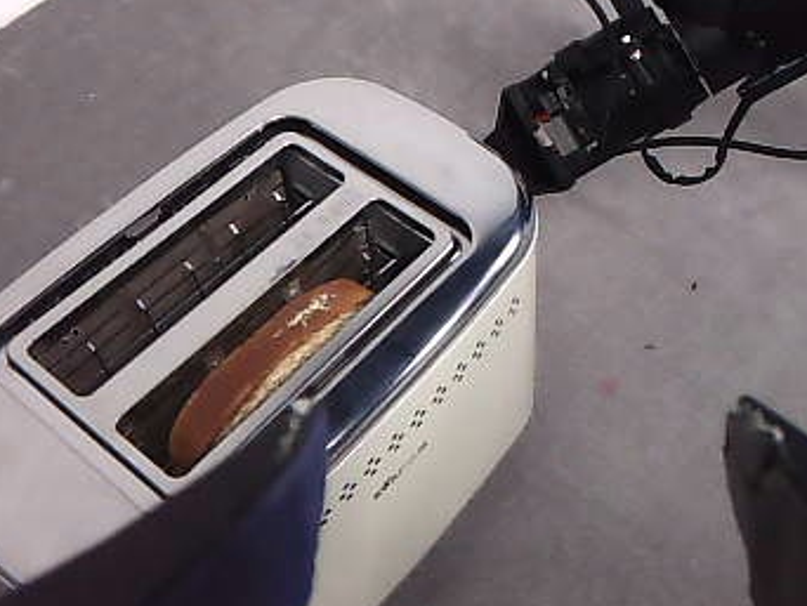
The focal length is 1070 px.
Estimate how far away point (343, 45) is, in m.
0.786
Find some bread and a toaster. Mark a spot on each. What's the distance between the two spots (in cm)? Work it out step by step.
Bread: pixel (315, 314), depth ≈ 42.7 cm
Toaster: pixel (36, 413), depth ≈ 39.7 cm
Gap across the image ≈ 10.2 cm
Depth gap = 42.7 − 39.7 = 3.0 cm
Distance = √(gap across the image² + depth gap²) = √(10.2² + 3.0²) = 10.6 cm
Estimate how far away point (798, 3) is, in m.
0.513
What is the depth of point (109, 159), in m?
0.715
